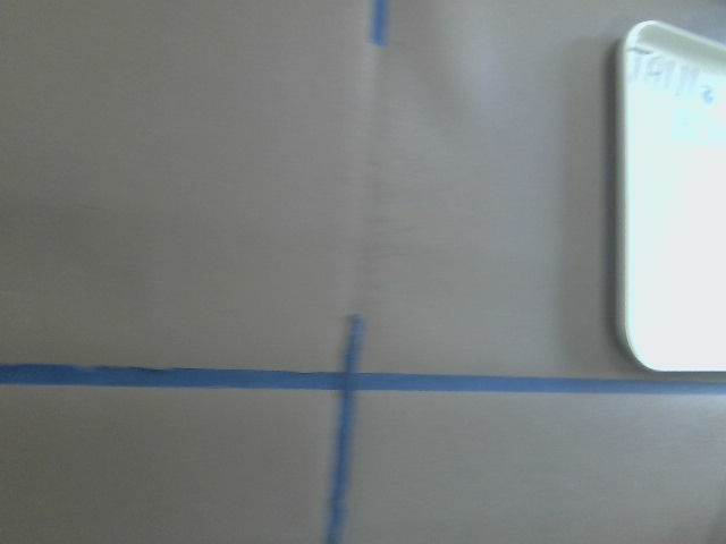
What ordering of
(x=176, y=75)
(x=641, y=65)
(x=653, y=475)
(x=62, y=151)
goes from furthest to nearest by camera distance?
(x=641, y=65)
(x=653, y=475)
(x=176, y=75)
(x=62, y=151)

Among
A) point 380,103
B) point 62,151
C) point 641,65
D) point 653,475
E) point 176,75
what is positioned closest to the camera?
point 62,151

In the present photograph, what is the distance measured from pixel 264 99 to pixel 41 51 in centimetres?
11.3

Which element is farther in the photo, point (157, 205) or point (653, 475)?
point (653, 475)

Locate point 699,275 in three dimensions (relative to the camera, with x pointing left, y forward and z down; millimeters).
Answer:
(-252, 395, 1)

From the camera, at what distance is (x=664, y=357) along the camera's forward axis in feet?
1.238

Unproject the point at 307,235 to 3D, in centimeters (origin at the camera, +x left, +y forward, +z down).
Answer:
(3.2, 30.1, -2.3)

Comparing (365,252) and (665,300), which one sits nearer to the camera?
(365,252)

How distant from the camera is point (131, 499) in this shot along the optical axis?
0.258 metres

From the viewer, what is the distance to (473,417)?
324 mm

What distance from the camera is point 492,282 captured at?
338mm

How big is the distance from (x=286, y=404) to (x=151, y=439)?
69mm

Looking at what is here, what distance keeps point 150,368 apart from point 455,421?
17.7cm

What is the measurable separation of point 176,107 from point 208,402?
0.521ft

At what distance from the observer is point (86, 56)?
272mm

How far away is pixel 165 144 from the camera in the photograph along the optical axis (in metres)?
0.280

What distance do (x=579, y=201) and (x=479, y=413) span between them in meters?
0.163

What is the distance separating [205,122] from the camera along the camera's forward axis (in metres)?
0.288

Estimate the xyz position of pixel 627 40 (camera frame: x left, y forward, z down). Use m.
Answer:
(-0.198, 0.394, -0.176)

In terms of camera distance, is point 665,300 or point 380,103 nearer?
point 380,103

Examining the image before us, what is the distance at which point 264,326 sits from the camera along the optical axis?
28.8 cm

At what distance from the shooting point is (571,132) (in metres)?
0.371

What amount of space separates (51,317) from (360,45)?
0.755 ft
